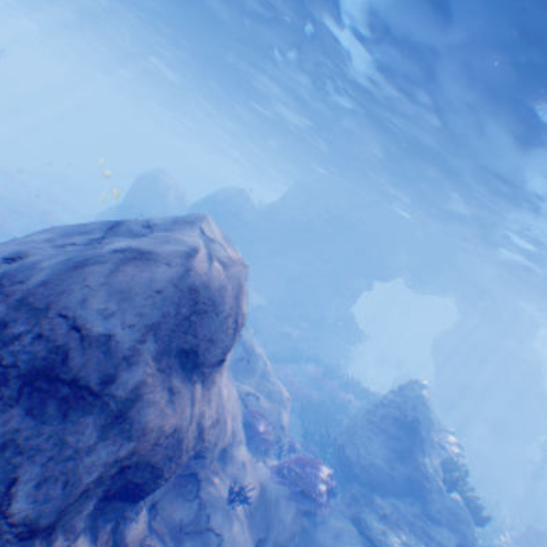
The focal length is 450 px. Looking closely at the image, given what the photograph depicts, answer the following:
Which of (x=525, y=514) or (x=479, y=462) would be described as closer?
(x=525, y=514)

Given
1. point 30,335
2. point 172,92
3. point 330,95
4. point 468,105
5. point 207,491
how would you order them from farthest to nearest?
point 172,92
point 330,95
point 468,105
point 207,491
point 30,335

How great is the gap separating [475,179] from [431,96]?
5.12 meters

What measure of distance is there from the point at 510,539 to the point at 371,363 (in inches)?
1756

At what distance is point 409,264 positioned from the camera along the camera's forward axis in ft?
102

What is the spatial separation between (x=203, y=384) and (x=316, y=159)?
24.9m

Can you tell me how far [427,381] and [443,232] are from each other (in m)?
35.8

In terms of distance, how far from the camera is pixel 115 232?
711 centimetres

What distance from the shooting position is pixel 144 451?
5.34 metres

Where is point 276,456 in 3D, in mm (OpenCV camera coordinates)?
(168, 4804, 11878)

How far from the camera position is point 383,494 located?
12.6m

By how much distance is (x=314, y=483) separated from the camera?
994 cm

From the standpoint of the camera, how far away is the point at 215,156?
57.7 meters

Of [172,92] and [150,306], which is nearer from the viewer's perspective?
[150,306]

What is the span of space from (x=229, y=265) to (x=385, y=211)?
24.9 meters

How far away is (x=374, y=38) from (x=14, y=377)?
1242 centimetres

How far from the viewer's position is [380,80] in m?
14.7

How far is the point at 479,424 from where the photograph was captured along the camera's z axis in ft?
106

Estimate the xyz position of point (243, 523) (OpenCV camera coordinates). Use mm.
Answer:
(-470, 4400, 8067)

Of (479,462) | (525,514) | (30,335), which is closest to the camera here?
(30,335)

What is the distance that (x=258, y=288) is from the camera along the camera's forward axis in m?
29.3

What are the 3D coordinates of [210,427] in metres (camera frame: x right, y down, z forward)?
(-0.99, 2.53, 7.61)
